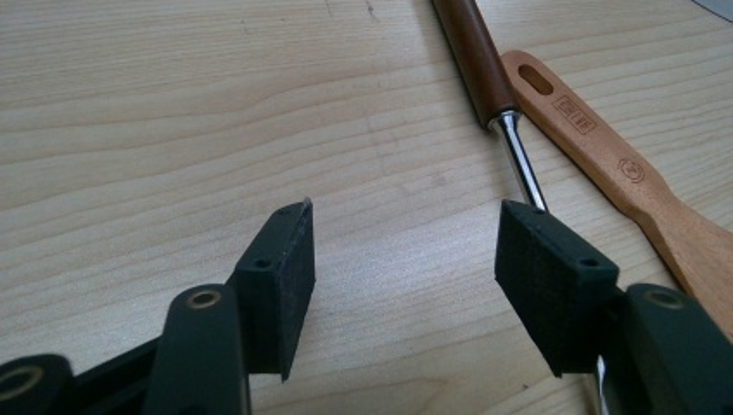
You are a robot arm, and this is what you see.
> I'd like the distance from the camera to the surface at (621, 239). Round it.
15 cm.
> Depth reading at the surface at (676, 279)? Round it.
15 cm.
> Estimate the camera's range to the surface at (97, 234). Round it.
13 cm.
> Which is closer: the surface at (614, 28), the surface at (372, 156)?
The surface at (372, 156).
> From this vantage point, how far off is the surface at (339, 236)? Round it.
14 cm.
